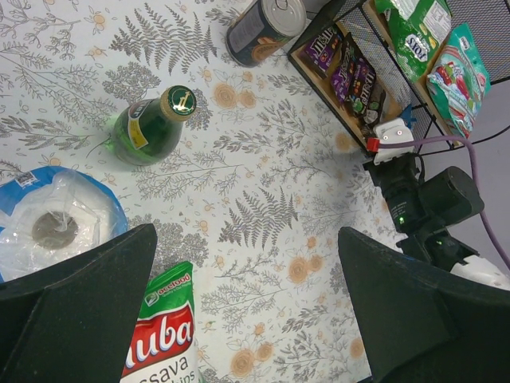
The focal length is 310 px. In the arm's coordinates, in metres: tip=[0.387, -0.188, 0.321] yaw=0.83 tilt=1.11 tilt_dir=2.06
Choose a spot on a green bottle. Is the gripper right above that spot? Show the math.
Green bottle: pixel (147, 129)
Where the gripper would land: (119, 232)
Error right in the image ≈ -0.004 m
Error up in the image ≈ 0.096 m
Image right, in the arm's axes = (cos(yaw), sin(yaw)) = (cos(0.83), sin(0.83)) = (0.675, 0.738)
Image up, in the arm's axes = (-sin(yaw), cos(yaw)) = (-0.738, 0.675)
Move = error right × image right + error up × image up = -0.004 × (0.675, 0.738) + 0.096 × (-0.738, 0.675) = (-0.074, 0.062) m
Goal = tip + move = (0.387, -0.188) + (-0.074, 0.062) = (0.313, -0.126) m
Distance to move = √((-0.074)² + 0.062²) = 0.097 m
Lined up (within 0.02 m)? 0.097 ≥ 0.02, so no
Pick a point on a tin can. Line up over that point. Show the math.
Tin can: pixel (269, 23)
Where the gripper would land: (119, 232)
Error right in the image ≈ 0.147 m
Error up in the image ≈ 0.271 m
Image right, in the arm's axes = (cos(yaw), sin(yaw)) = (cos(0.83), sin(0.83)) = (0.675, 0.738)
Image up, in the arm's axes = (-sin(yaw), cos(yaw)) = (-0.738, 0.675)
Move = error right × image right + error up × image up = 0.147 × (0.675, 0.738) + 0.271 × (-0.738, 0.675) = (-0.101, 0.291) m
Goal = tip + move = (0.387, -0.188) + (-0.101, 0.291) = (0.286, 0.103) m
Distance to move = √((-0.101)² + 0.291²) = 0.308 m
Lined up before the move (within 0.02 m)? 0.308 ≥ 0.02, so no
